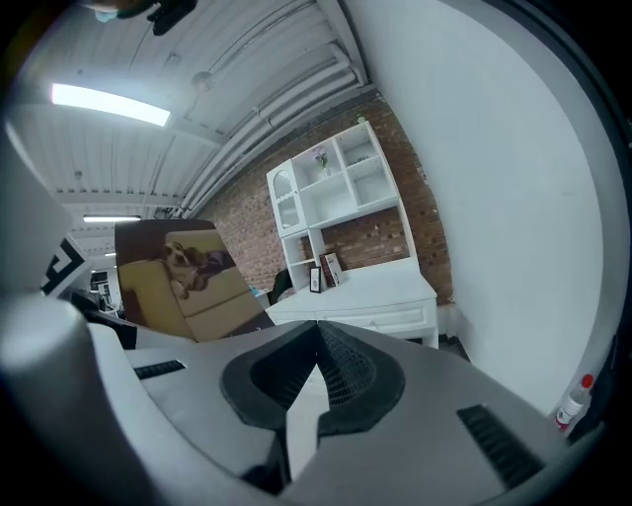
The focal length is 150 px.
Tell me how far into the scene the spot at (437, 153) sits, measured from the camera. Answer in inches. Tell me briefly.
It's about 26.6 inches away.
Please report the distance between the lens and the spot at (304, 188). Answer in inches. Tell me briefly.
About 46.2 inches from the camera.
Work out how far the spot at (351, 131) is from the spot at (250, 177). Answer in inches. Tell me briefly.
roughly 59.7 inches
Estimate the camera's range to the spot at (351, 131). Answer in inches. Tell me briefly.
Close to 38.0 inches.
Is the spot at (232, 289) nearer to the point the photo was taken from than the spot at (365, 176)? (Y/N)
Y
How far away does the spot at (422, 221) sit from the point where this was shot? Answer in inches. Tell me briefly.
Maybe 42.2 inches.
Could you work out the distance between the spot at (232, 289) and the spot at (304, 188)? Answer in inches. Tell me briefly.
roughly 44.6 inches
